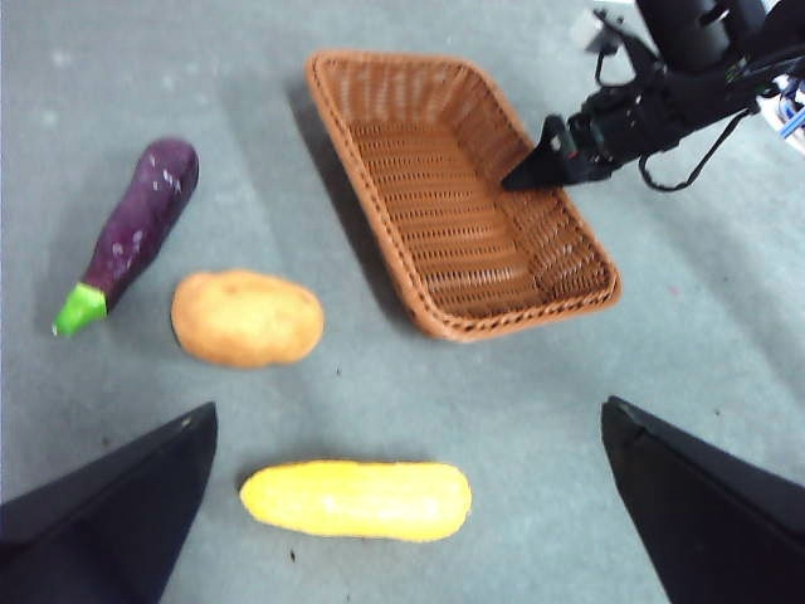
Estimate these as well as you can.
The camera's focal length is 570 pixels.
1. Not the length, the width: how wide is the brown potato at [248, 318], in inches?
The real-world width of the brown potato at [248, 318] is close to 2.4 in.
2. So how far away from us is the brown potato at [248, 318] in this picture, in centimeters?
Looking through the camera, the brown potato at [248, 318] is about 34.1 cm away.
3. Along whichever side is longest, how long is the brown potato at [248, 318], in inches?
The longest measurement of the brown potato at [248, 318] is around 3.6 in.
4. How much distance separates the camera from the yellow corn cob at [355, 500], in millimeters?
Looking through the camera, the yellow corn cob at [355, 500] is about 318 mm away.
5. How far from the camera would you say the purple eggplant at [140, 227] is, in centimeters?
In this image, the depth of the purple eggplant at [140, 227] is roughly 37.0 cm.
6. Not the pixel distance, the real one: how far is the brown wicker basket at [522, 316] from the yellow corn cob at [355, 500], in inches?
The estimated distance from the yellow corn cob at [355, 500] to the brown wicker basket at [522, 316] is 6.8 in.
